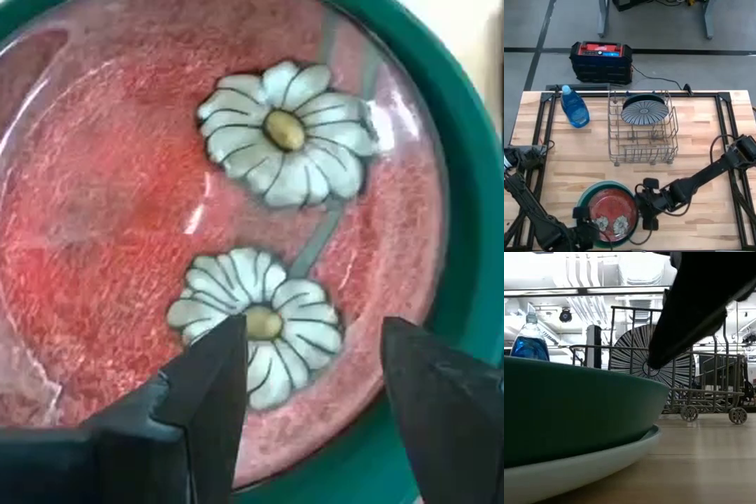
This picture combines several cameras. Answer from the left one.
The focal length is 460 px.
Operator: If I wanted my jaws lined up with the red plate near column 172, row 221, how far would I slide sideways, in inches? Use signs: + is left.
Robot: +2.2
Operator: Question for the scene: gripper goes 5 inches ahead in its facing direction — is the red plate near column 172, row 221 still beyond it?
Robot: no
